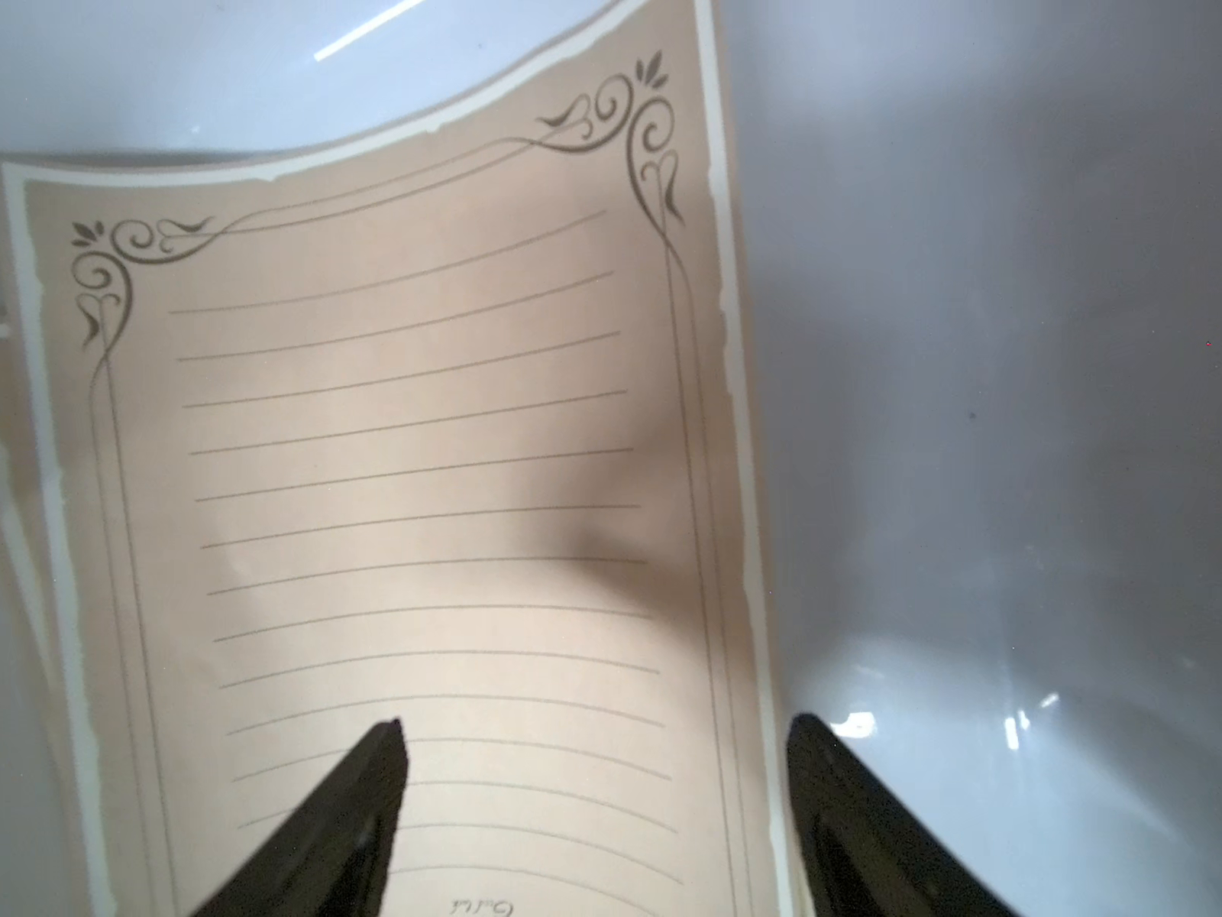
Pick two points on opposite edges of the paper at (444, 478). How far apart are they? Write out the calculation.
Actual span ≈ 18.3 cm
Edges: (43, 513), (737, 454)
Span in pixels = sqrt((737 - 43)^2 + (513 - 454)^2) = 697 px
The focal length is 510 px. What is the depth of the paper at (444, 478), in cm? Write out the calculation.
Distance from the camera = focal length * actual span / span in pixels = 510 * 18.3 / 697 = 13.4 cm
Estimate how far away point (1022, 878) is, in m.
0.108
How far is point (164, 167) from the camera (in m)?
0.138
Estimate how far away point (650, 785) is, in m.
0.131
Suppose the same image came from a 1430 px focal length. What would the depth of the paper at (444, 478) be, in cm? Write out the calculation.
Distance from the camera = focal length * actual span / span in pixels = 1430 * 18.3 / 697 = 37.5 cm
